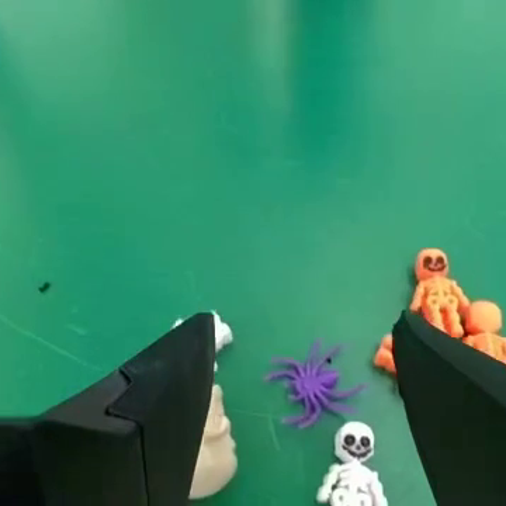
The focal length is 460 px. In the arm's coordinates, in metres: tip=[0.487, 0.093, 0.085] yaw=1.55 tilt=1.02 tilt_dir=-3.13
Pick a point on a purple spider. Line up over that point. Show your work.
Purple spider: pixel (305, 380)
Spot straight below the gripper: (305, 420)
Error right in the image ≈ 0.001 m
Error up in the image ≈ 0.014 m
Image right, in the arm's axes = (cos(yaw), sin(yaw)) = (cos(1.55), sin(1.55)) = (0.021, 1.000)
Image up, in the arm's axes = (-sin(yaw), cos(yaw)) = (-1.000, 0.021)
Move = error right × image right + error up × image up = 0.001 × (0.021, 1.000) + 0.014 × (-1.000, 0.021) = (-0.014, 0.001) m
Target = tip + move = (0.487, 0.093) + (-0.014, 0.001) = (0.473, 0.094) m
Distance to move = √((-0.014)² + 0.001²) = 0.014 m
Lined up before the move (within 0.02 m)? 0.014 < 0.02, so yes
